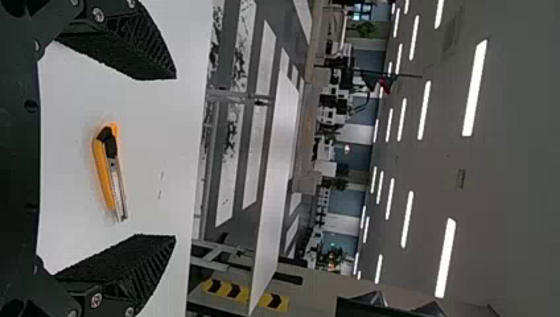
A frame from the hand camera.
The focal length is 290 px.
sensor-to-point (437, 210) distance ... 4.53 m
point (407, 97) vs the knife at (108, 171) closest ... the knife at (108, 171)
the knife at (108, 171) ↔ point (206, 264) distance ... 1.38 m
